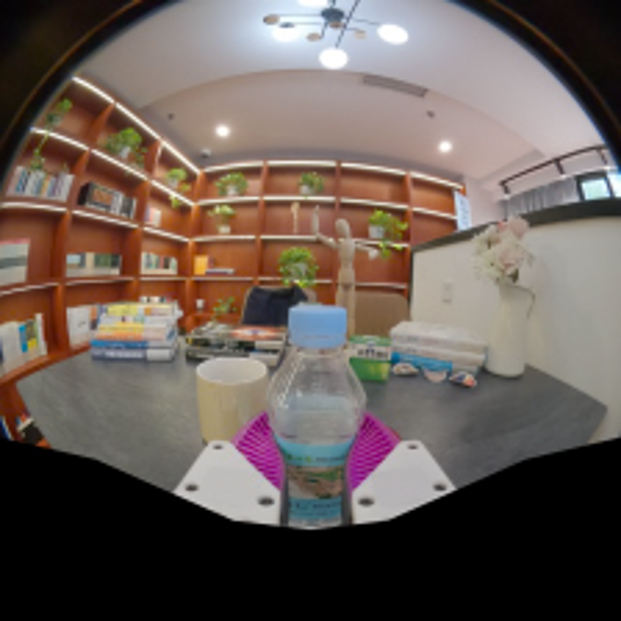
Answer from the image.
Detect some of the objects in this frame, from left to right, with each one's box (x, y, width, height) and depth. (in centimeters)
- wooden bookshelf: [0, 80, 455, 350]; 232.4 cm
- green potted plant: [164, 169, 27, 39]; 185.7 cm
- cream mug: [197, 358, 72, 86]; 20.7 cm
- green potted plant: [208, 205, 28, 31]; 231.7 cm
- green potted plant: [216, 172, 31, 25]; 222.1 cm
- green potted plant: [277, 247, 42, 41]; 226.0 cm
- green potted plant: [299, 172, 25, 25]; 223.9 cm
- wooden mannequin figure: [310, 208, 70, 130]; 51.0 cm
- green box: [347, 335, 44, 48]; 43.2 cm
- chair: [355, 291, 55, 44]; 117.8 cm
- white flower vase: [485, 283, 50, 94]; 39.5 cm

